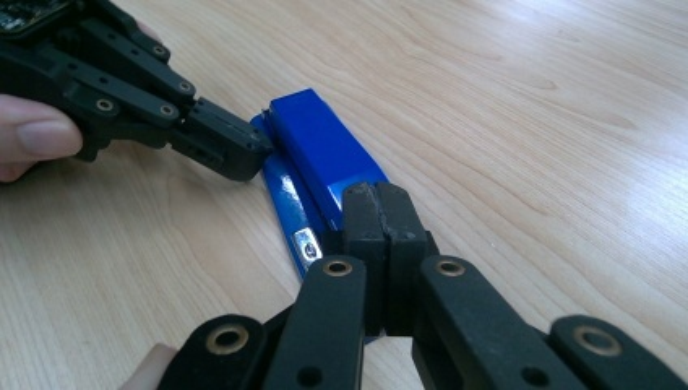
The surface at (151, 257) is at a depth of 6.4 in.
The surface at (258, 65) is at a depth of 9.7 in.
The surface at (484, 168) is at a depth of 7.4 in.
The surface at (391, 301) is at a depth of 3.1 in.
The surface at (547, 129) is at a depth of 8.1 in.
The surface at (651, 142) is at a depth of 7.8 in.
